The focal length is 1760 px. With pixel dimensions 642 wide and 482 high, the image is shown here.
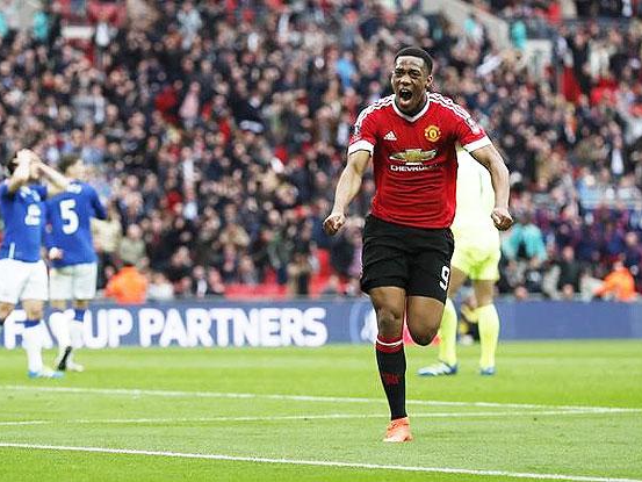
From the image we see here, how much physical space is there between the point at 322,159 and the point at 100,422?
2209cm

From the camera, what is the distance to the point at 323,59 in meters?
37.4

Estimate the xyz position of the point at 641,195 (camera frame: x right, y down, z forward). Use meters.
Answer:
(6.97, -0.99, 38.32)

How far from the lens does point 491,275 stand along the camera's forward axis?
61.5ft

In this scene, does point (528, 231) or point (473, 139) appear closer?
point (473, 139)

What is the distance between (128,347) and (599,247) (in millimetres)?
11166

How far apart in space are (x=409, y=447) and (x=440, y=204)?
180 centimetres

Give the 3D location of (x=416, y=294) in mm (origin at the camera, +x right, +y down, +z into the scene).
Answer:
(629, 353, 11637)

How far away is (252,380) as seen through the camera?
1875 cm

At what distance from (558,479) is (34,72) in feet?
85.9

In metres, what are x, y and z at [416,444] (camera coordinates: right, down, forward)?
(0.59, 1.27, 11.00)

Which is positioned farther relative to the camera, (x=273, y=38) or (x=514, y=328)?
(x=273, y=38)

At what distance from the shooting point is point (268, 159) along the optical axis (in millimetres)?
34464

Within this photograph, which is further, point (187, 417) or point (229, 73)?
point (229, 73)

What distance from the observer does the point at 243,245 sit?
3206cm

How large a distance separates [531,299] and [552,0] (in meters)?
15.1

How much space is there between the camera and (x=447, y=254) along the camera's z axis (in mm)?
11817

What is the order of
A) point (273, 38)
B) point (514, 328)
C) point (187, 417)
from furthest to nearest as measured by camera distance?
point (273, 38)
point (514, 328)
point (187, 417)

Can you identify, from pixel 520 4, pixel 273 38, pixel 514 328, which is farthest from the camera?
pixel 520 4

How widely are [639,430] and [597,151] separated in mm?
27744

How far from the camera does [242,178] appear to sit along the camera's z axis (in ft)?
110

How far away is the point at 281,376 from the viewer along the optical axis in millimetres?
19513

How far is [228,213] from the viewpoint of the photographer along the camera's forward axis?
32.1 m
